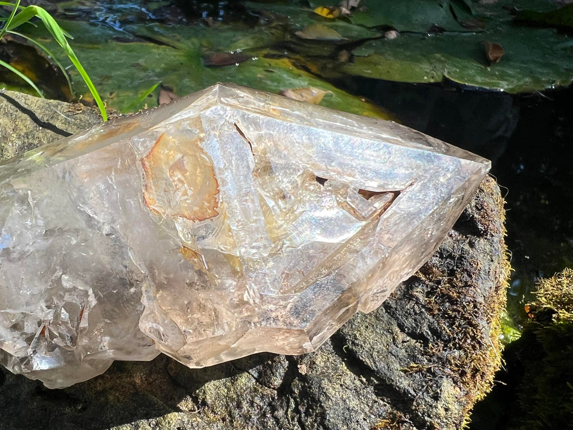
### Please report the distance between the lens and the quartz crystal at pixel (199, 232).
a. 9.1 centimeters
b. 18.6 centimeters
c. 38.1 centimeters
b.

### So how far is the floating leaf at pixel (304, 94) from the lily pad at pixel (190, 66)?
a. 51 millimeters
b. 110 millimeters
a.

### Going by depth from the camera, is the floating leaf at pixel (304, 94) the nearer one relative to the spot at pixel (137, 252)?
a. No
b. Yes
a.

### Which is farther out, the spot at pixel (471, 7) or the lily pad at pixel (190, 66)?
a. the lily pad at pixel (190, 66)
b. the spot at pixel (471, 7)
b.

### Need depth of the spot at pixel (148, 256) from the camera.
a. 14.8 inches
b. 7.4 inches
b.

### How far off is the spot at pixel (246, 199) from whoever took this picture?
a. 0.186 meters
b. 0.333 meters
a.

